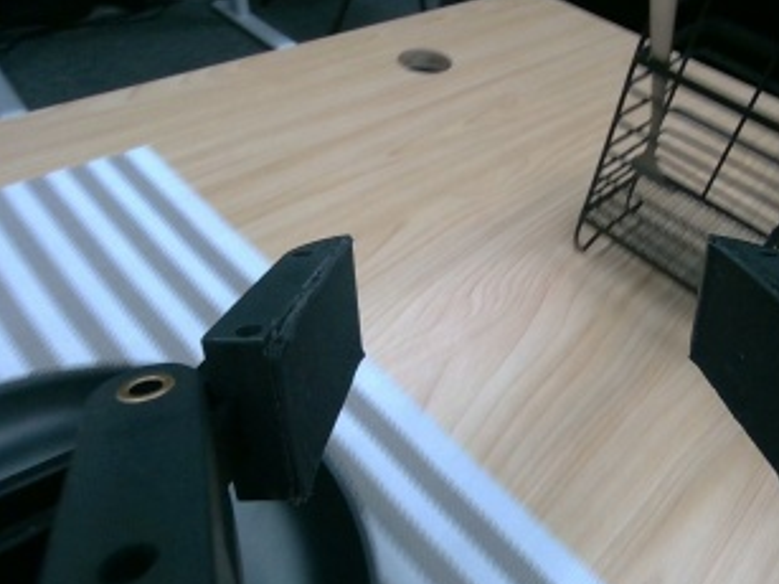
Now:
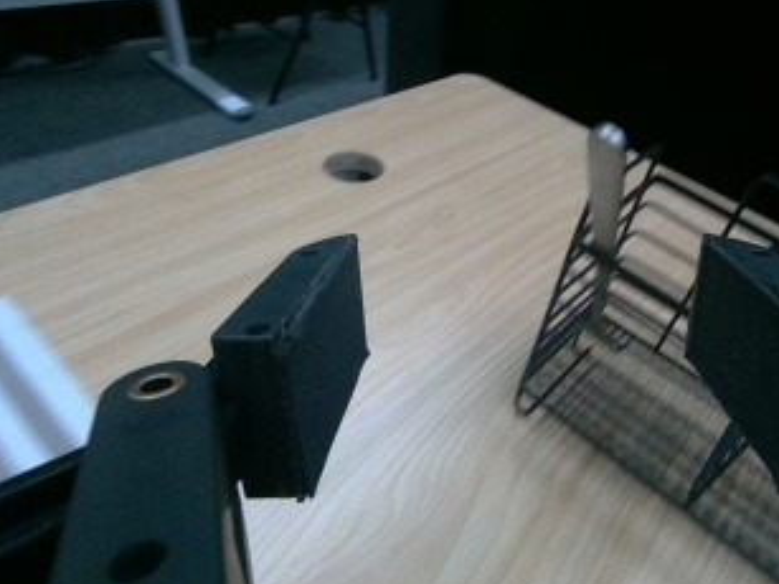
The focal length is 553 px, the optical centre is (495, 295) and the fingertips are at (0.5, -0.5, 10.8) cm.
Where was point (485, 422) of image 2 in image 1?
[548, 254]
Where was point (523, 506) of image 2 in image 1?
[581, 313]
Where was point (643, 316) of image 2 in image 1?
[689, 167]
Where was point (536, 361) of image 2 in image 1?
[595, 199]
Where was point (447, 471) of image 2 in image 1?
[516, 285]
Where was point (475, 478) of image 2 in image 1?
[540, 292]
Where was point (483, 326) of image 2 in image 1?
[547, 184]
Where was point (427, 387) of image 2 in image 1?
[498, 225]
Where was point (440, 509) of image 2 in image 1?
[510, 310]
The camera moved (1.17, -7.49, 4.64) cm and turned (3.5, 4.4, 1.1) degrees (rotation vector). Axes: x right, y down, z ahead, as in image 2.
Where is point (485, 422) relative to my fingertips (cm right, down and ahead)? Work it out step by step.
In image 1: (548, 254)
Lens distortion: small
Without the rotation = (548, 254) rotated by (-3.5, -4.4, -1.1) degrees = (505, 287)
Parallax in y = 287 - 422 = -135 px
Pixels from centre = 287 - 295 = -8 px
Depth = (focal length * move down - pixels from centre * move ahead) / parallax = (553 * (-7.49) - (-8) * 4.64) / (-135) = (-4141.97 - (-37.12)) / (-135) = -4104.85 / (-135) = 30.4 cm
Right of the camera = (x - centre x) * depth / focal length = (485 - 495) * 30.4 / 553 = -0.5 cm
Down from the camera = (y - centre y) * depth / focal length = (422 - 295) * 30.4 / 553 = 7.0 cm
Offset = (right, down, depth) - fingertips = (-0.5, 7.0, 30.4) - (0.5, -0.5, 10.8) = (-1.0, 7.5, 19.6) cm
Between the fingers? no
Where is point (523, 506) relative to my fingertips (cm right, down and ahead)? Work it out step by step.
In image 1: (581, 313)
Lens distortion: small
Without the rotation = (581, 313) rotated by (-3.5, -4.4, -1.1) degrees = (539, 345)
Parallax in y = 345 - 506 = -161 px
Pixels from centre = 345 - 295 = 50 px
Depth = (focal length * move down - pixels from centre * move ahead) / parallax = (553 * (-7.49) - 50 * 4.64) / (-161) = (-4141.97 - 232) / (-161) = -4373.97 / (-161) = 27.2 cm
Right of the camera = (x - centre x) * depth / focal length = (523 - 495) * 27.2 / 553 = 1.4 cm
Down from the camera = (y - centre y) * depth / focal length = (506 - 295) * 27.2 / 553 = 10.4 cm
Offset = (right, down, depth) - fingertips = (1.4, 10.4, 27.2) - (0.5, -0.5, 10.8) = (0.9, 10.9, 16.4) cm
Between the fingers? no
